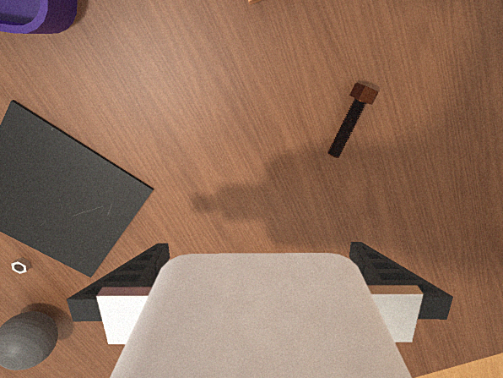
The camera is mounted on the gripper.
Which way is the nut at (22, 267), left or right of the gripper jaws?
left
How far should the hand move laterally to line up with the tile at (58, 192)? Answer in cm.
13 to the left
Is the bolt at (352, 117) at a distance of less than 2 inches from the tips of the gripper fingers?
no
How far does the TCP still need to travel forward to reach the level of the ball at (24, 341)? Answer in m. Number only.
0.03
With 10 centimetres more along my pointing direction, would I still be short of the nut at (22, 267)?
no
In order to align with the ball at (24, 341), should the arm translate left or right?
left
